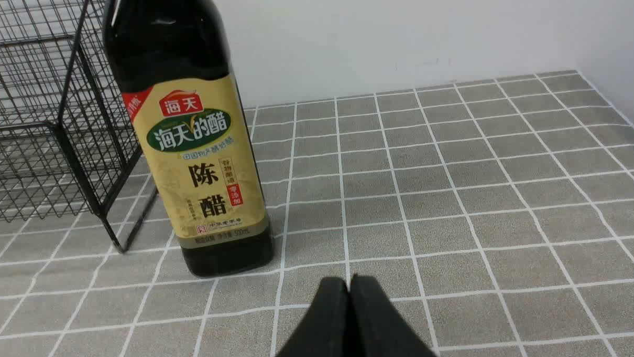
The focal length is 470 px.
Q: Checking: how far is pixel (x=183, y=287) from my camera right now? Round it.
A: about 14 inches
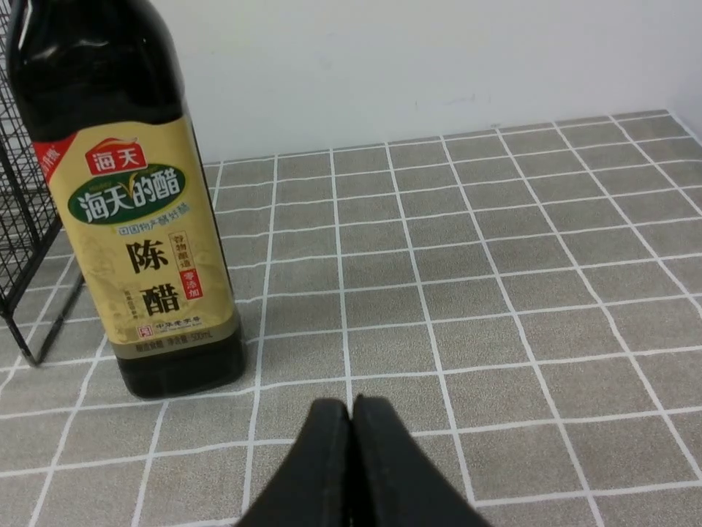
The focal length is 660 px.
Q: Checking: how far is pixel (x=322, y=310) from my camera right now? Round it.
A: about 16 inches
